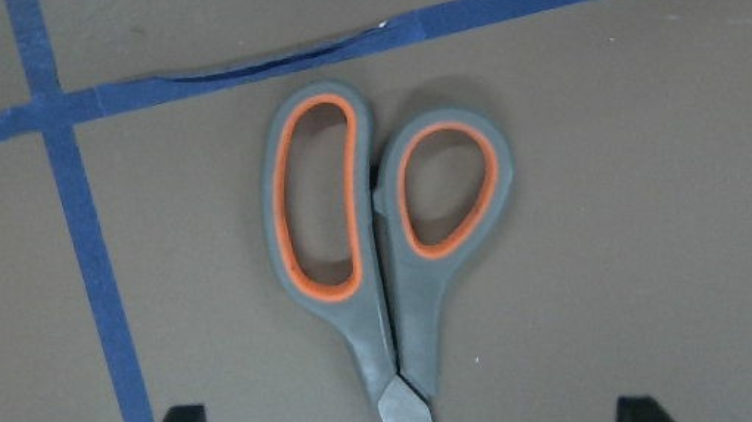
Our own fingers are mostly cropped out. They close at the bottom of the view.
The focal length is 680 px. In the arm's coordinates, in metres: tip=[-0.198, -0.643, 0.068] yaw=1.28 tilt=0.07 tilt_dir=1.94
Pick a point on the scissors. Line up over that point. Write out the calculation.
Scissors: at (417, 293)
Spot straight below the gripper: (386, 342)
Error right in the picture ≈ 0.010 m
Error up in the picture ≈ 0.016 m
Picture right, in the arm's axes = (cos(yaw), sin(yaw)) = (cos(1.28), sin(1.28)) = (0.287, 0.958)
Picture up, in the arm's axes = (-sin(yaw), cos(yaw)) = (-0.958, 0.287)
Move = error right * picture right + error up * picture up = 0.010 * (0.287, 0.958) + 0.016 * (-0.958, 0.287) = (-0.012, 0.014) m
Goal = tip + move = (-0.198, -0.643) + (-0.012, 0.014) = (-0.210, -0.629) m
Distance to move = sqrt((-0.012)^2 + 0.014^2) = 0.018 m
Lined up before the move (within 0.02 m)? 0.018 < 0.02, so yes
